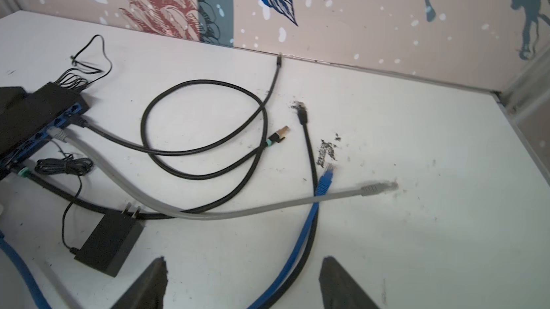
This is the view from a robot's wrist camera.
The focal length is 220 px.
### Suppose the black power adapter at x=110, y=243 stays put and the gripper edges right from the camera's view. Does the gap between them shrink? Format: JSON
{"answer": "no"}

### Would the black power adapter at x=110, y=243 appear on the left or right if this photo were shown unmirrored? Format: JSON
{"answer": "left"}

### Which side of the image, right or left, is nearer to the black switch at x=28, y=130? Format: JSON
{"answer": "left"}

